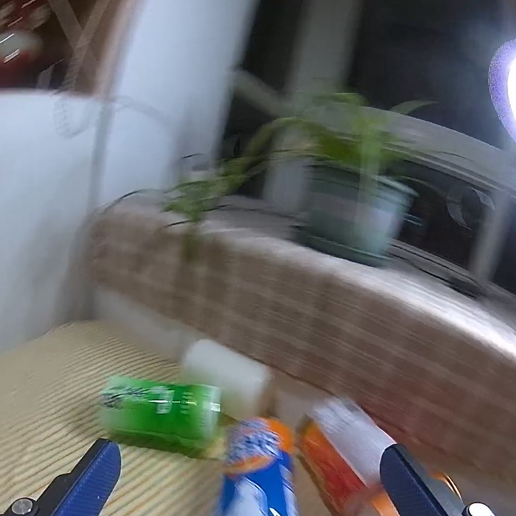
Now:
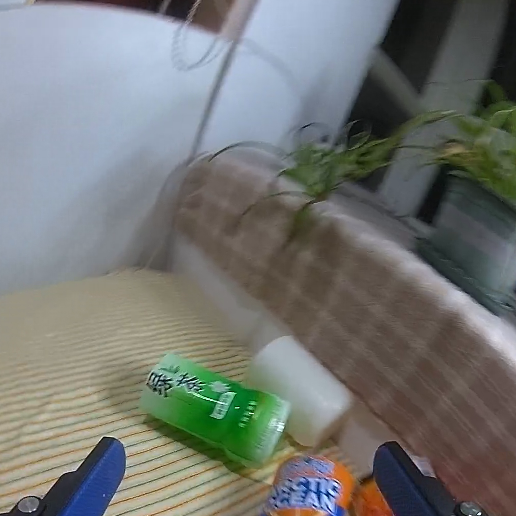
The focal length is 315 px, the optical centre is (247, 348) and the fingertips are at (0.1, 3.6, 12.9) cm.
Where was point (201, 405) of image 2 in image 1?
[148, 407]
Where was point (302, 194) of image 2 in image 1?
[185, 221]
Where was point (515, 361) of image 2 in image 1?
[391, 293]
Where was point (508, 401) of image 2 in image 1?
[396, 326]
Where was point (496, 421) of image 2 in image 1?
[392, 345]
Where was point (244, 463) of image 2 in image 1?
[197, 445]
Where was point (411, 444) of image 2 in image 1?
[332, 391]
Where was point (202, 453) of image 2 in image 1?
[163, 450]
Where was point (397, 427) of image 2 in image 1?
[317, 382]
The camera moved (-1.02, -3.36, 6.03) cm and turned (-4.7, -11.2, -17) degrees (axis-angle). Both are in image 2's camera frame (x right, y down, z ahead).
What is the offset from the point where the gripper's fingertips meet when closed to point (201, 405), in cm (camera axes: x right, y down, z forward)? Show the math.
Match in image 1: (148, 407)
Lens distortion: small
With the camera's turn undone = (148, 407) rotated by (4.7, 11.2, 17) degrees = (204, 358)
Parallax in y = 358 - 405 = -47 px
Pixels from centre = 358 - 348 = 10 px
Depth = (focal length * move down - pixels from centre * move ahead) / parallax = (315 * (-3.36) - 10 * 6.03) / (-47) = (-1058.4 - 60.3) / (-47) = -1118.7 / (-47) = 23.8 cm
Right of the camera: about -3.6 cm
Down from the camera: about 4.4 cm
From the fingertips = (right, down, depth) - fingertips = (-3.6, 4.4, 23.8) - (0.1, 3.6, 12.9) = (-3.7, 0.8, 10.9) cm
Between the fingers? no
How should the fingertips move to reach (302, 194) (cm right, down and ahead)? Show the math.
Match in image 1: (185, 221)
Lens distortion: too large to triangulate
Depth by eye: about 29.9 cm
Right of the camera: about 5.8 cm
Down from the camera: about -16.2 cm
From the fingertips = (right, down, depth) - fingertips = (5.8, -16.2, 29.9) - (0.1, 3.6, 12.9) = (5.7, -19.8, 17.0) cm
Between the fingers? no
